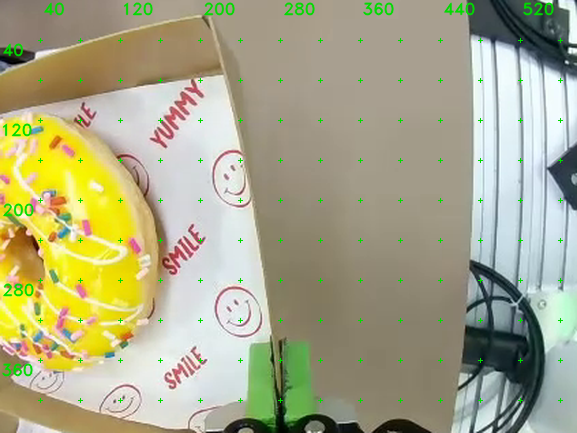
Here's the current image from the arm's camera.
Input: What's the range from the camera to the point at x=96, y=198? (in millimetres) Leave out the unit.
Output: 173
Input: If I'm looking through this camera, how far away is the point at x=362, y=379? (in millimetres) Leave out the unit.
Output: 397
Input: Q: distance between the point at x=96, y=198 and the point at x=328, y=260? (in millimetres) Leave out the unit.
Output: 250
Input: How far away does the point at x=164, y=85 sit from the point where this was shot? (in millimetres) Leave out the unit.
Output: 197
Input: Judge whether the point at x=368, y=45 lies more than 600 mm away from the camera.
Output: no
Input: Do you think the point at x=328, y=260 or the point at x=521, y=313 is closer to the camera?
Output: point at x=328, y=260
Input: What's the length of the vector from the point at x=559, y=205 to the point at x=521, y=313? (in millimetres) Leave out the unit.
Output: 130
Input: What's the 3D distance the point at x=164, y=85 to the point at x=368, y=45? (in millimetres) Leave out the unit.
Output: 239
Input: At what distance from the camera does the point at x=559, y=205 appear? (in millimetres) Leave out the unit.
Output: 507
